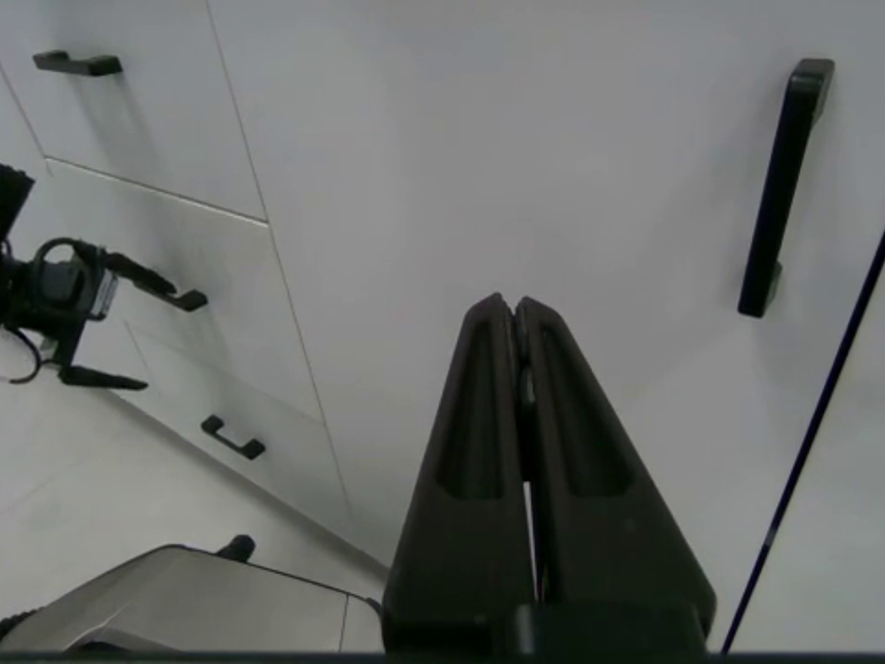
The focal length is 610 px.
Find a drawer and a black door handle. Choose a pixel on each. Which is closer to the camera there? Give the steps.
Drawer: pixel (139, 122), depth: about 50.0 cm
Black door handle: pixel (812, 74), depth: about 20.0 cm
Depths: 20.0 < 50.0
Closer to the camera: black door handle
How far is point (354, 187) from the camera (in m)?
0.388
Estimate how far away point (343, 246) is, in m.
0.429
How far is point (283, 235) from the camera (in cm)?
46.3
